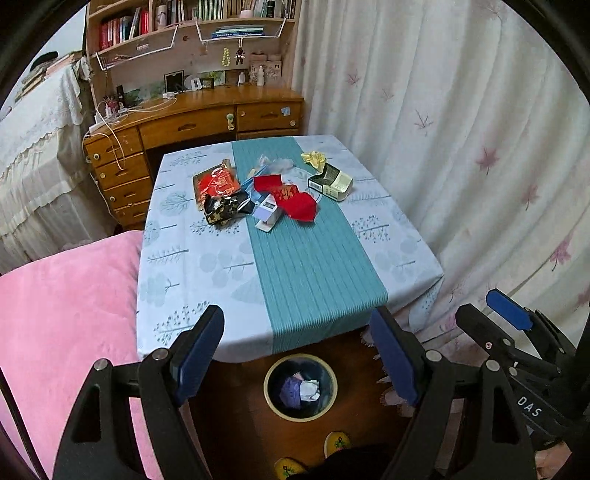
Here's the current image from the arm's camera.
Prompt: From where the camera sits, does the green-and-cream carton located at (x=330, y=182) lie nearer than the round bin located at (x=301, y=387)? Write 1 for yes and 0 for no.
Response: 1

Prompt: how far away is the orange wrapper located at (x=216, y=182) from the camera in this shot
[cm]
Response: 52.2 cm

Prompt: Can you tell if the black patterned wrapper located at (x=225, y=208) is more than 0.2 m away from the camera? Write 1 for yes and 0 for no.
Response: 1

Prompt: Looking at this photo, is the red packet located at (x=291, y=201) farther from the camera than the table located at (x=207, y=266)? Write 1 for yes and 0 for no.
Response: 1

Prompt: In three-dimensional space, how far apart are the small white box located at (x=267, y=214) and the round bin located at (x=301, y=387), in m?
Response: 0.688 m

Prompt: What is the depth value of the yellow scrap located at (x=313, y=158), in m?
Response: 0.626 m

